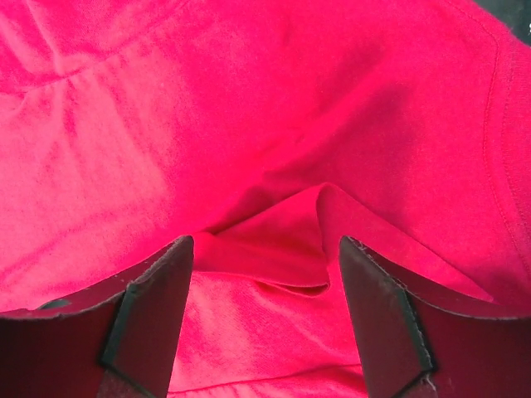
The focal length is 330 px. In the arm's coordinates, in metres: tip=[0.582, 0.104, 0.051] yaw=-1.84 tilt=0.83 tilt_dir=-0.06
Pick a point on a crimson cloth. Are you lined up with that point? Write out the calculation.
Crimson cloth: pixel (268, 128)
Going straight down, the gripper lands at: (277, 234)
Offset right in the picture ≈ -0.004 m
Offset up in the picture ≈ 0.057 m
Picture right, in the arm's axes = (cos(yaw), sin(yaw)) = (cos(-1.84), sin(-1.84)) = (-0.266, -0.964)
Picture up, in the arm's axes = (-sin(yaw), cos(yaw)) = (0.964, -0.266)
Move = offset right × picture right + offset up × picture up = -0.004 × (-0.266, -0.964) + 0.057 × (0.964, -0.266) = (0.056, -0.011) m
Target = tip + move = (0.582, 0.104) + (0.056, -0.011) = (0.638, 0.093) m
Length of the move = √(0.056² + (-0.011)²) = 0.057 m
Lined up (within 0.02 m)? 0.057 ≥ 0.02, so no
